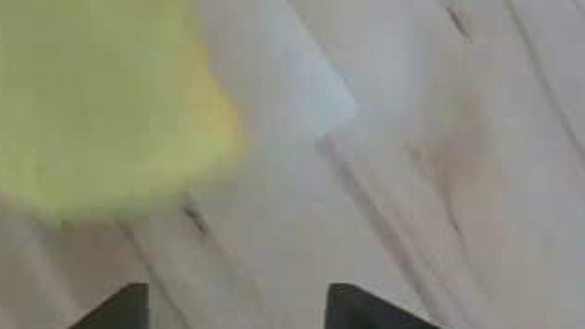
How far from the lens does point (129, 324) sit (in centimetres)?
8.2

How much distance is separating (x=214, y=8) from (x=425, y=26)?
0.253 feet

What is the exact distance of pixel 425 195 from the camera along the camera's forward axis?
22.6cm

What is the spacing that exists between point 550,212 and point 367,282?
2.64 inches

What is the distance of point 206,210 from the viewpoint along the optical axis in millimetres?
224

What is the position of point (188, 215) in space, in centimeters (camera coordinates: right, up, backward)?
(-4.0, -1.9, -22.3)

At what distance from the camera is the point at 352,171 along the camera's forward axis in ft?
0.741

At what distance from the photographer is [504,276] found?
0.735ft

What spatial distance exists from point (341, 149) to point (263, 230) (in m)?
0.041

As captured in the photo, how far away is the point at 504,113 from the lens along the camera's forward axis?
0.229 metres

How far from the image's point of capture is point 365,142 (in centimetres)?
22.7

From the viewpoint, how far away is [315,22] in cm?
23.0

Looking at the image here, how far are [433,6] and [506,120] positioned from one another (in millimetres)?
48

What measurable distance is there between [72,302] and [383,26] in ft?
0.513

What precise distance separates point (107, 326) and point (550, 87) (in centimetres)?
19.4

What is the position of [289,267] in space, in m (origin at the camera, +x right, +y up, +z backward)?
(-0.002, -0.038, -0.223)

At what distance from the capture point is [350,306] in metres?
0.096

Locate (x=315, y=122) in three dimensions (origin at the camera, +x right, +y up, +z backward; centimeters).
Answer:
(0.7, 1.5, -22.7)
